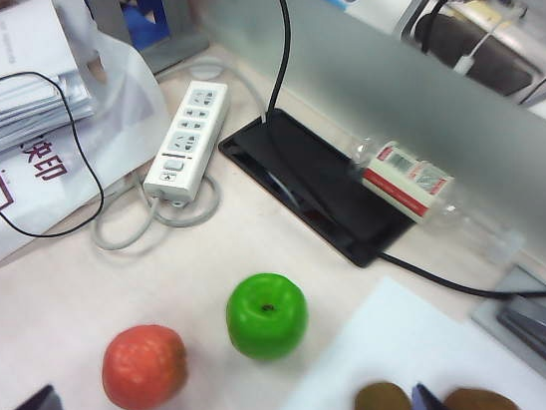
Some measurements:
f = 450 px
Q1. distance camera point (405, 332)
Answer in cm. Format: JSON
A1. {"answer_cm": 46.3}

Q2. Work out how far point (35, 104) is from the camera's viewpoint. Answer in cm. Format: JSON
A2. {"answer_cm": 56.1}

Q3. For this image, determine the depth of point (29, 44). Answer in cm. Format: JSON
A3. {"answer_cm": 62.7}

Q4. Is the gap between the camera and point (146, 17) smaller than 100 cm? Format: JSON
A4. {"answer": true}

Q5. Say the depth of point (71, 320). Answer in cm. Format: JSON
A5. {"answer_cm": 48.5}

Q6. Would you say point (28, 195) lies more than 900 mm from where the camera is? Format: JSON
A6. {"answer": false}

